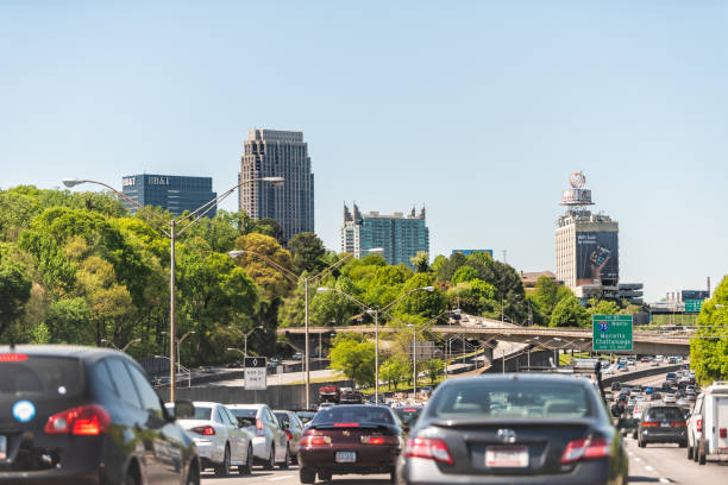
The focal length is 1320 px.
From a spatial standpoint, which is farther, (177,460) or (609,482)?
(177,460)

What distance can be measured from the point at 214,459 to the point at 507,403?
503 inches

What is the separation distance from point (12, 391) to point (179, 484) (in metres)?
2.44

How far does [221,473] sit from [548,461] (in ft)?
48.8

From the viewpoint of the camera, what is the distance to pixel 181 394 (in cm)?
7706

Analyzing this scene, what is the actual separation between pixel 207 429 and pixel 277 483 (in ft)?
5.60

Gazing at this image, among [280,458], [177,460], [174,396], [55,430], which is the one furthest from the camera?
[174,396]

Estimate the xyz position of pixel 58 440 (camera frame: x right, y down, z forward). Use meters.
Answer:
(-2.52, 1.63, 10.85)

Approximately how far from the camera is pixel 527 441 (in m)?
10.9

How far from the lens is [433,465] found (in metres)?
11.0

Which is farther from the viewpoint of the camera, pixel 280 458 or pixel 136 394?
pixel 280 458

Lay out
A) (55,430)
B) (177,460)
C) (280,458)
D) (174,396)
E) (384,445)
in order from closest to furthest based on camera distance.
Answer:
(55,430) → (177,460) → (384,445) → (280,458) → (174,396)

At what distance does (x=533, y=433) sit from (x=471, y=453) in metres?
0.54

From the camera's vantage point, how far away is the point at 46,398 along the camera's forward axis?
36.1ft

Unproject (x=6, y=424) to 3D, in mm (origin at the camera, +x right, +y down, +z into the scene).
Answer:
(-2971, 1518, 10938)

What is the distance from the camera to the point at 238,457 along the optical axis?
2609cm

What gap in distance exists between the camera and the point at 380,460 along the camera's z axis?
21797 mm

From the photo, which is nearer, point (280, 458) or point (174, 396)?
point (280, 458)

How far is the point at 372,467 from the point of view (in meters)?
21.8

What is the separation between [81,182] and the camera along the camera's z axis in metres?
34.8

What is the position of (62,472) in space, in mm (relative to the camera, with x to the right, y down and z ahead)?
(-2469, 1885, 10773)

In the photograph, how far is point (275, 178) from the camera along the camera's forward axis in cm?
3647

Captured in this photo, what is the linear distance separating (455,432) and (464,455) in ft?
0.74
